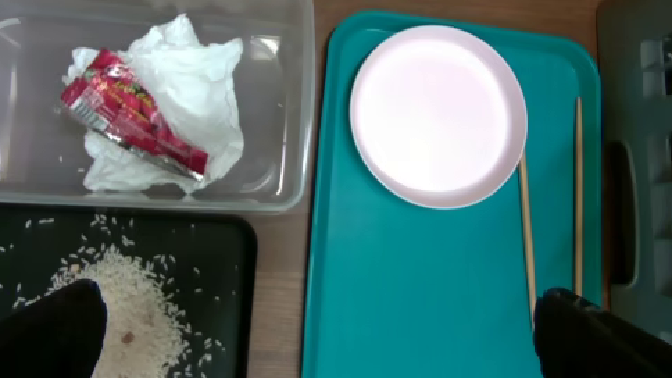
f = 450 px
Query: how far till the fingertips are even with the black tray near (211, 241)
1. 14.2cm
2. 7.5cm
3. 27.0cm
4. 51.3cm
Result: 3.
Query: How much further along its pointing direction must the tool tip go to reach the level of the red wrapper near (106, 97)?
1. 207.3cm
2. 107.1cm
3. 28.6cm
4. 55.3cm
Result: 3.
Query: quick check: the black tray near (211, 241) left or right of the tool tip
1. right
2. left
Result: 2.
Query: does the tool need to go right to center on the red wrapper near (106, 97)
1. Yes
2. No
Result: 2.
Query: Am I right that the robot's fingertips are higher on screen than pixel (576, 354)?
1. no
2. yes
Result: 2.
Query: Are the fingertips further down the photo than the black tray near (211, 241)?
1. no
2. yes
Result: 2.
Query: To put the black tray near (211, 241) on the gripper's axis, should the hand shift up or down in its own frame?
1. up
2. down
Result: 2.
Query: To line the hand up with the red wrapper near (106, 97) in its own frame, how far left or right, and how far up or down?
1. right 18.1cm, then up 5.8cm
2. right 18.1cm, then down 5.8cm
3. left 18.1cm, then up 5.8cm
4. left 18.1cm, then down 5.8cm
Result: 4.
